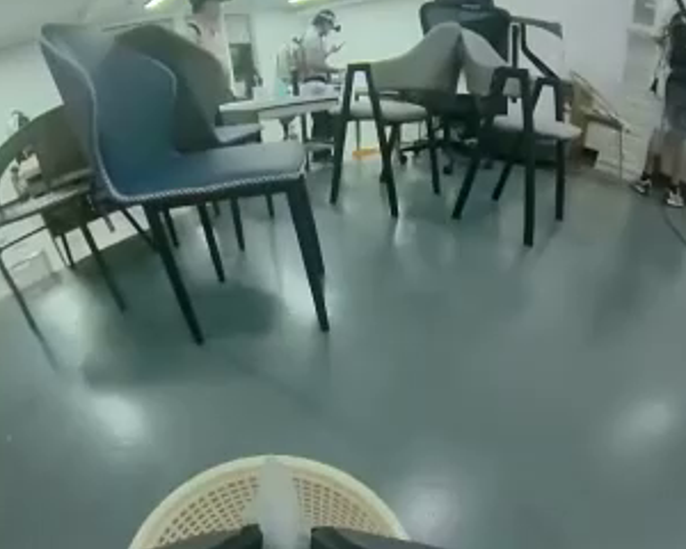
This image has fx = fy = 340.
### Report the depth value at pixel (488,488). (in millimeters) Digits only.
570

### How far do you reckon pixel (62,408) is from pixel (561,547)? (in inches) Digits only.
46.7

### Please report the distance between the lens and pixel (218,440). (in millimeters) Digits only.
642

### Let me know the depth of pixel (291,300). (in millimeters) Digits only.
1104

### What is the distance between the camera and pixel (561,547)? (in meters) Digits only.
0.463

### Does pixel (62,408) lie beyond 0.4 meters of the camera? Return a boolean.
True

